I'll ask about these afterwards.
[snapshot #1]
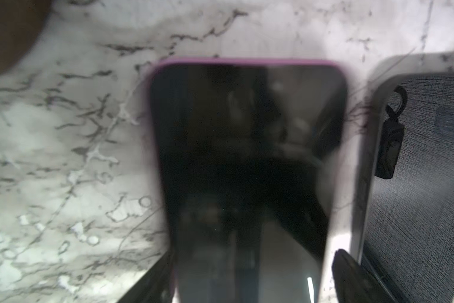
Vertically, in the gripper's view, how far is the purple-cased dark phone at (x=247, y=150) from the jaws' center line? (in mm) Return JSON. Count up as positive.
{"up_mm": 49}
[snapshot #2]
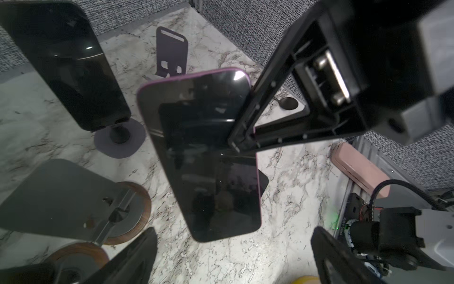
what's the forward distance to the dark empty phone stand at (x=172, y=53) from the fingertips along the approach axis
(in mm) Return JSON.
{"estimate_mm": 290}
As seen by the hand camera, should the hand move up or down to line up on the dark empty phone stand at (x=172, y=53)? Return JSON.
{"estimate": "up"}
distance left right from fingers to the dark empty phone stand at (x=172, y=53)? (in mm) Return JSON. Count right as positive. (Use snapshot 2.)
{"right_mm": -116}
